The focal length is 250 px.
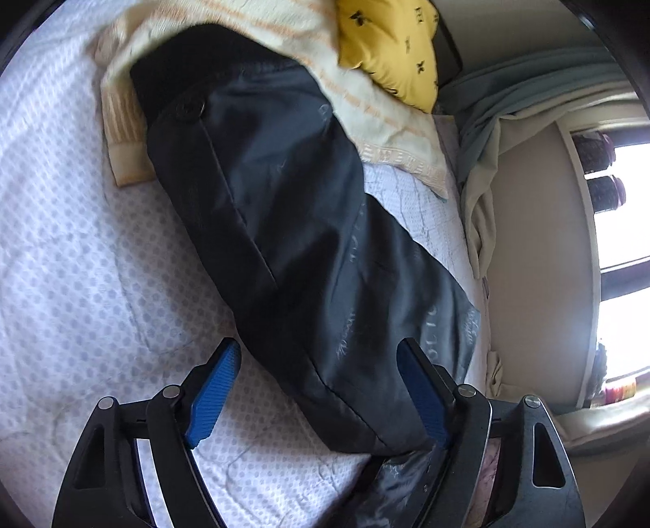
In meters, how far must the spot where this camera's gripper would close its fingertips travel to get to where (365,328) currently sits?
0.029

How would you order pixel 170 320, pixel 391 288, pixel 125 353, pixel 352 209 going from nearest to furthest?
pixel 125 353 < pixel 170 320 < pixel 352 209 < pixel 391 288

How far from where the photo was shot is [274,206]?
10.6 centimetres

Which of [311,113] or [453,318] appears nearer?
[311,113]

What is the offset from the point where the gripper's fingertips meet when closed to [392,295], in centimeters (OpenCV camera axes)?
(4.9, -2.2, 2.6)

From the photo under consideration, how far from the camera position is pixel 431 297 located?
173 millimetres

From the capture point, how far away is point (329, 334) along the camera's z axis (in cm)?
11.4

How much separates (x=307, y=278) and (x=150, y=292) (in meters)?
0.079

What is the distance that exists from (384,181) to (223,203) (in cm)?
27.1

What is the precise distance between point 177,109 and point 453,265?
0.560 meters

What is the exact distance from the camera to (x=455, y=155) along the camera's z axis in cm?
66.1

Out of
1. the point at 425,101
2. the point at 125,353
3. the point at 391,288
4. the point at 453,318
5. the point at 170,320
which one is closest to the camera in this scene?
the point at 125,353

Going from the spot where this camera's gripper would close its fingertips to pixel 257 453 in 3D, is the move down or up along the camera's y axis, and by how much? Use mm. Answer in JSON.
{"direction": "down", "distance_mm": 77}

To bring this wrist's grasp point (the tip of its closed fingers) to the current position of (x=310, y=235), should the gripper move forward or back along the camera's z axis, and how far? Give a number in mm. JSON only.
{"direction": "back", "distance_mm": 20}

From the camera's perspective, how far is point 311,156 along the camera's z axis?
11.9cm

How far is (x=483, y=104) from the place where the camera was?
52.2 cm

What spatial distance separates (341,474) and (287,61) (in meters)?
0.313

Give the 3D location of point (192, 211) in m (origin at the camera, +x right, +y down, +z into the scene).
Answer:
(-0.056, -0.029, 0.101)

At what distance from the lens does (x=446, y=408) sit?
0.204 feet

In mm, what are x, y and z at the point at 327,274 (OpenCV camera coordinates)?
(5, 0, 111)

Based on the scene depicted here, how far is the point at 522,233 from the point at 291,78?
3.113ft

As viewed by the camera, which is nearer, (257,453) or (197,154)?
(197,154)

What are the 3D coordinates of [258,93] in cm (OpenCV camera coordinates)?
(-2.9, -9.0, 9.7)

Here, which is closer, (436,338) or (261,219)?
(261,219)

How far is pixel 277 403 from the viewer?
0.143 metres

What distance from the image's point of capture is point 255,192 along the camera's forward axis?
0.102m
